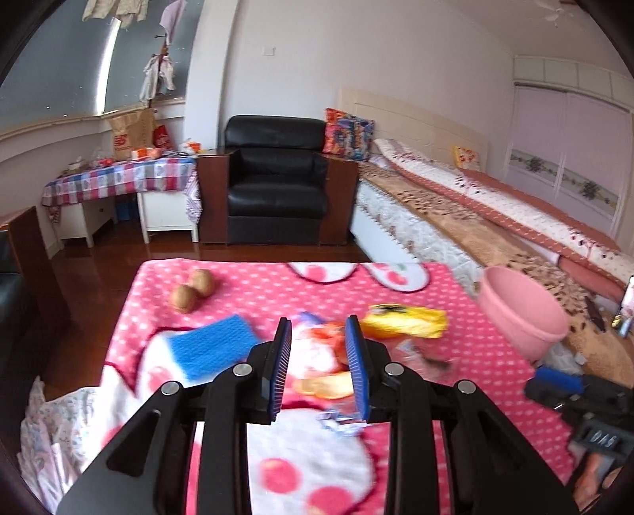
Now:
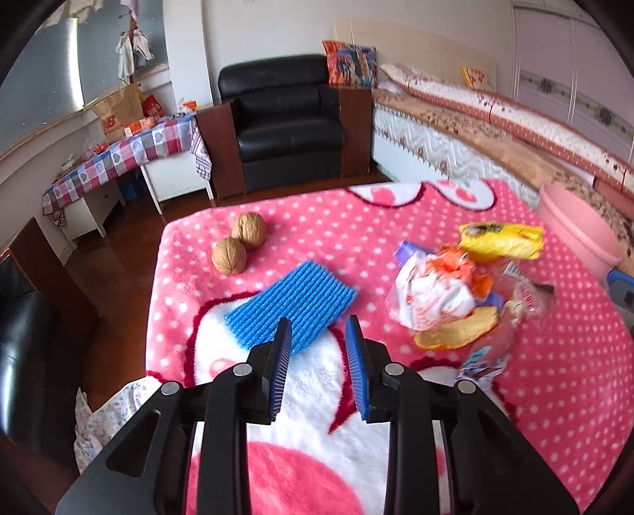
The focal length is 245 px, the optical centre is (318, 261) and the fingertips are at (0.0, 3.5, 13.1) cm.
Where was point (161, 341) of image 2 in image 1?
[122, 344]
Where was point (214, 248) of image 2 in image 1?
[174, 291]
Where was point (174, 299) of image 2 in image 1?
[138, 318]
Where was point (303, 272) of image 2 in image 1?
[231, 322]
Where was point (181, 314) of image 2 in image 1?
[140, 330]
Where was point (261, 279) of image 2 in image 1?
[201, 321]
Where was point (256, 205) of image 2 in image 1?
[213, 264]
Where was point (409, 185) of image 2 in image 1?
[345, 266]
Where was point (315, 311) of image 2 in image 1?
[230, 349]
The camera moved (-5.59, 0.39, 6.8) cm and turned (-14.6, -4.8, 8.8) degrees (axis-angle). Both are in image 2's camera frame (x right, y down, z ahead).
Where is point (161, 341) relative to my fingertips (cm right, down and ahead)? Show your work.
Same point in image 1: (122, 344)
Lens distortion: too large to triangulate
Estimated depth ≈ 15.5 cm
Right of the camera ≈ -12.3 cm
Down from the camera ≈ 6.3 cm
From the fingertips = (right, down, depth) - fingertips = (-12.3, 6.3, 15.5) - (0.0, 3.5, 13.1) = (-12.3, 2.8, 2.4) cm
Between the fingers? no
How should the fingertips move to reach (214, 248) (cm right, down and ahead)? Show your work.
Same point in image 1: (174, 291)
Lens distortion: too large to triangulate
Estimated depth ≈ 20.2 cm
Right of the camera ≈ -9.1 cm
Down from the camera ≈ -1.1 cm
From the fingertips = (right, down, depth) - fingertips = (-9.1, -1.1, 20.2) - (0.0, 3.5, 13.1) = (-9.1, -4.6, 7.1) cm
Between the fingers? no
